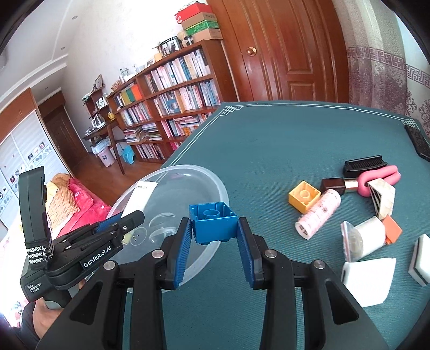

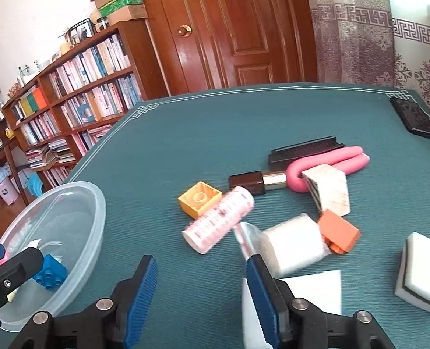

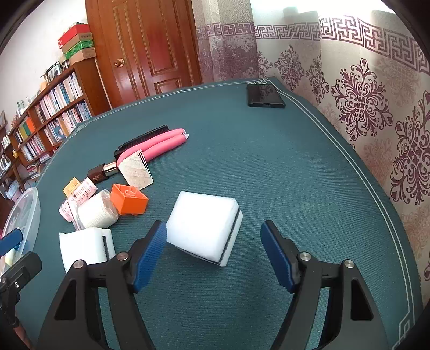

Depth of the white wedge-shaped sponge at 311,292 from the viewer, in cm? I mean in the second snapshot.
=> 11
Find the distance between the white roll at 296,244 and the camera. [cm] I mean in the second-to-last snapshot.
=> 14
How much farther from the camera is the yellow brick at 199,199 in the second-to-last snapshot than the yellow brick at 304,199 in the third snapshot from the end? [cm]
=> 4
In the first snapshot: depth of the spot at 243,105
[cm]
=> 53
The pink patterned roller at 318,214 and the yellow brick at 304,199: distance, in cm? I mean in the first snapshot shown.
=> 3
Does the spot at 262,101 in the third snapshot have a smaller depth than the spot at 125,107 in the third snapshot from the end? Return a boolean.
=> True
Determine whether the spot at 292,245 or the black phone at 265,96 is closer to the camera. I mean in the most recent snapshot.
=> spot at 292,245
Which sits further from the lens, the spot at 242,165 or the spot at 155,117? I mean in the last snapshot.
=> spot at 155,117
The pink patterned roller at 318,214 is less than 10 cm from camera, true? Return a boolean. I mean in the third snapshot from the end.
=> False
